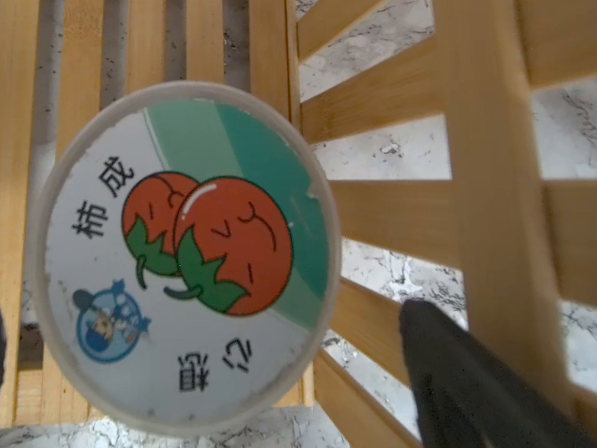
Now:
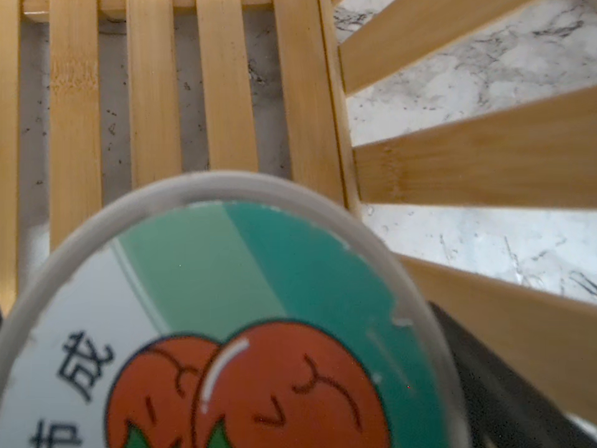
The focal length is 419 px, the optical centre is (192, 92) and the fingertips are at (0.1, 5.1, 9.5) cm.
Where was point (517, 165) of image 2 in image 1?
[389, 95]
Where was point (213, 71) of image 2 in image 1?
[195, 34]
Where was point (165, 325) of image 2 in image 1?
[167, 165]
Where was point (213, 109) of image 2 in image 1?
[193, 64]
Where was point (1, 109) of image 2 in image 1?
[23, 46]
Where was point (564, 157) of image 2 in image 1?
[411, 85]
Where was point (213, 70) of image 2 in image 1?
[195, 33]
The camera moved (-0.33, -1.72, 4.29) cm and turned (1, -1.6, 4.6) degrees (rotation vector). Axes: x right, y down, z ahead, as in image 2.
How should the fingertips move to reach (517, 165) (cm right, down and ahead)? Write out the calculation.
Match in image 1: (389, 95)
Lens distortion: small
Without the rotation = (389, 95) rotated by (-1, 1.6, -4.6) degrees = (403, 86)
Parallax in x = 403 - 517 = -114 px
Pixels from centre = 403 - 192 = 211 px
Depth = (focal length * move right - pixels from centre * move ahead) / parallax = (419 * (-0.33) - 211 * 4.29) / (-114) = (-138.27 - 905.19) / (-114) = -1043.46 / (-114) = 9.2 cm
Right of the camera = (x - centre x) * depth / focal length = (517 - 192) * 9.2 / 419 = 7.1 cm
Down from the camera = (y - centre y) * depth / focal length = (165 - 92) * 9.2 / 419 = 1.6 cm
Offset = (right, down, depth) - fingertips = (7.1, 1.6, 9.2) - (0.1, 5.1, 9.5) = (7.0, -3.5, -0.3) cm
Between the fingers? no
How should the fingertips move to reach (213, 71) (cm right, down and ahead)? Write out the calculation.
Match in image 1: (195, 34)
Lens distortion: small
Without the rotation = (195, 34) rotated by (-1, 1.6, -4.6) degrees = (202, 41)
Parallax in y = 41 - 71 = -30 px
Pixels from centre = 41 - 92 = -51 px
Depth = (focal length * move down - pixels from centre * move ahead) / parallax = (419 * (-1.72) - (-51) * 4.29) / (-30) = (-720.68 - (-218.79)) / (-30) = -501.89 / (-30) = 16.7 cm
Right of the camera = (x - centre x) * depth / focal length = (213 - 192) * 16.7 / 419 = 0.8 cm
Down from the camera = (y - centre y) * depth / focal length = (71 - 92) * 16.7 / 419 = -0.8 cm
Offset = (right, down, depth) - fingertips = (0.8, -0.8, 16.7) - (0.1, 5.1, 9.5) = (0.7, -5.9, 7.2) cm
Between the fingers? no
